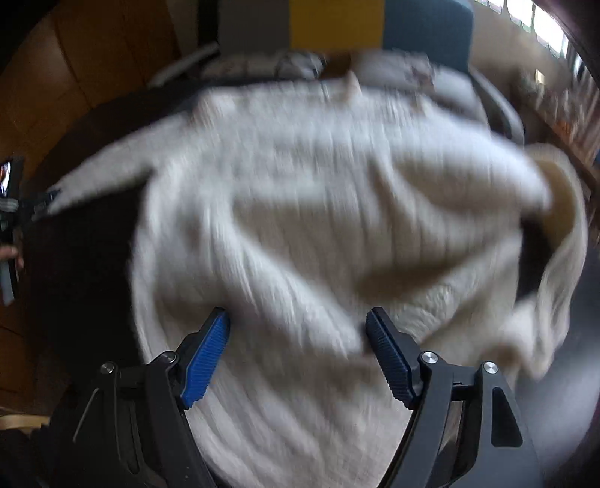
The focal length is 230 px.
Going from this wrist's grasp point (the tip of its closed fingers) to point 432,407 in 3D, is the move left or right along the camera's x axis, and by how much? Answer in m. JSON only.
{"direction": "right", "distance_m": 0.043}

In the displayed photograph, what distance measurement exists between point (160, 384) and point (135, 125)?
0.524 metres

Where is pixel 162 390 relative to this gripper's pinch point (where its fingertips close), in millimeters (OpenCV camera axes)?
(-47, 11, -70)

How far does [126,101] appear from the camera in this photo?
473 mm

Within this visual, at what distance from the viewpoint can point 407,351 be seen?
0.086 metres

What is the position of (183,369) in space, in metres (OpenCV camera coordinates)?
(-0.043, 0.045, 0.073)

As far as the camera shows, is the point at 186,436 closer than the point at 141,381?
Yes

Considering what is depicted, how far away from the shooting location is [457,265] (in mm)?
150

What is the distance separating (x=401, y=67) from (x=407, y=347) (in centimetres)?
87.3

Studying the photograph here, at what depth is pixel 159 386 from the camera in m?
0.061

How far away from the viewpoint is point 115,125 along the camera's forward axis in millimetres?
390

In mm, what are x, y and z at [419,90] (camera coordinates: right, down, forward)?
(400, -522, 529)

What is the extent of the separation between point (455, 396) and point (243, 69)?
3.123 feet

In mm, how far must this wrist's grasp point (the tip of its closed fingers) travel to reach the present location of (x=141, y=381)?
89

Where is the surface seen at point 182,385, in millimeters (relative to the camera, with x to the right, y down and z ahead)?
(-41, 48, 67)

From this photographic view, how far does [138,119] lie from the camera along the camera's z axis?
1.197 ft

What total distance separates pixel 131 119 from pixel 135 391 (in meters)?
0.582

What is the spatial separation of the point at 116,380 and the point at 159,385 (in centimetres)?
2.4

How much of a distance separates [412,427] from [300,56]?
1005 millimetres

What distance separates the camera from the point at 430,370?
0.234ft

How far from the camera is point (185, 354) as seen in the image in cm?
8.3

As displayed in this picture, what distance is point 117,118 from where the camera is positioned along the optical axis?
0.411 metres
